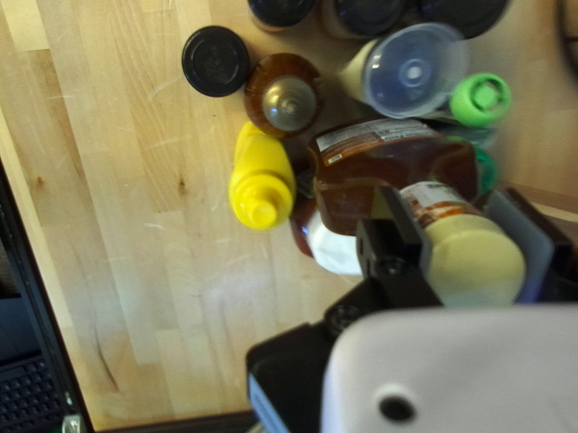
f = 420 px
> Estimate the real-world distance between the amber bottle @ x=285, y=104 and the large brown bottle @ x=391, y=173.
76 mm
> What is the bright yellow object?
It is a yellow squeeze bottle, like one for mustard.
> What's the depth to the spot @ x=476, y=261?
136 mm
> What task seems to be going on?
The gripper seems to be picking up or placing a bottle among a group of bottles and jars.
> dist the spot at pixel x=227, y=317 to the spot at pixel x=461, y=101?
333 mm
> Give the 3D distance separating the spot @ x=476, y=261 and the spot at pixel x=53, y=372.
508 mm
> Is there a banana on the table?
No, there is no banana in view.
